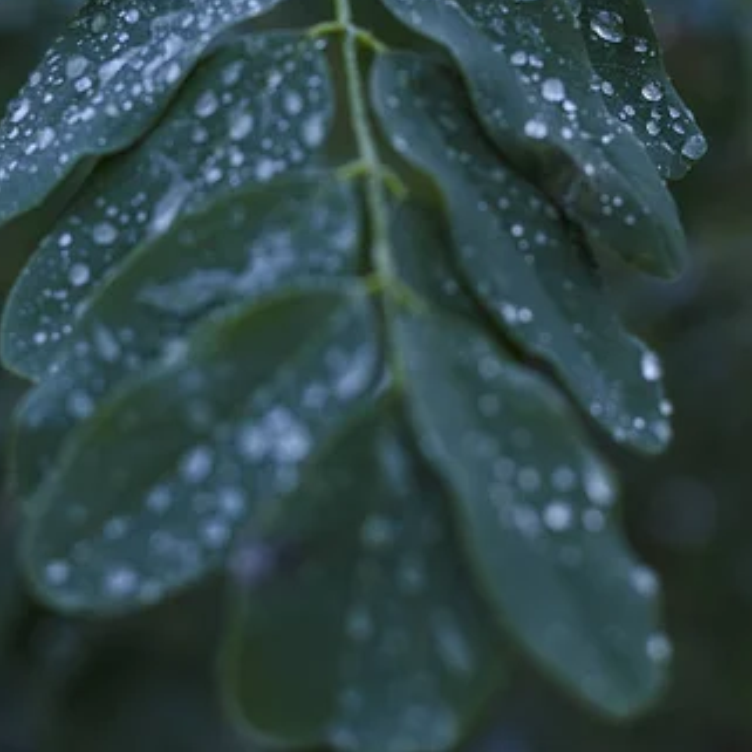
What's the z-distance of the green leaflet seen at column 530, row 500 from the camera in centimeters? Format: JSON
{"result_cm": 17.6}
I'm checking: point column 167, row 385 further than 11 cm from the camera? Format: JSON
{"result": true}
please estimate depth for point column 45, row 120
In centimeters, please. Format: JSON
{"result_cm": 20.6}
